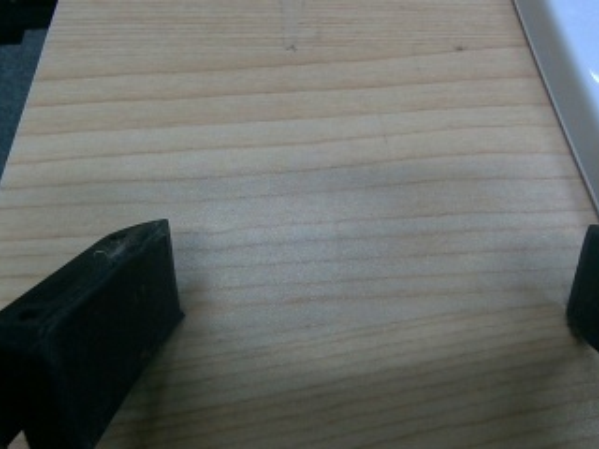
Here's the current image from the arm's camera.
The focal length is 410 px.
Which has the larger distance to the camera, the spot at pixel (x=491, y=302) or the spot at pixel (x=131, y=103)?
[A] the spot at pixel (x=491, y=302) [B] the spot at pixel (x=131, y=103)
B
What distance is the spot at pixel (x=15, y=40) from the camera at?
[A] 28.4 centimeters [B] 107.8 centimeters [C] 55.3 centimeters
B
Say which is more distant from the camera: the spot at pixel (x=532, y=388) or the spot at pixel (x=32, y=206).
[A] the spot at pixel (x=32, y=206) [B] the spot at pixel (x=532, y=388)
A
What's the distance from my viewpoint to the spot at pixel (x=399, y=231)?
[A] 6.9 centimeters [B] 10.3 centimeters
B
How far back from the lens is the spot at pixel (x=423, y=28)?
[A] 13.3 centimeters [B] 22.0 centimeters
A
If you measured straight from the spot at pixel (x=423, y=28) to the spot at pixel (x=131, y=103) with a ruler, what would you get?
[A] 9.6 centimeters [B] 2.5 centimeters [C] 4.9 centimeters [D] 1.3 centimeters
A
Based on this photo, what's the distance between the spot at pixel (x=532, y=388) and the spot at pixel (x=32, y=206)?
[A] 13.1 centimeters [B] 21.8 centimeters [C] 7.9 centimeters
A
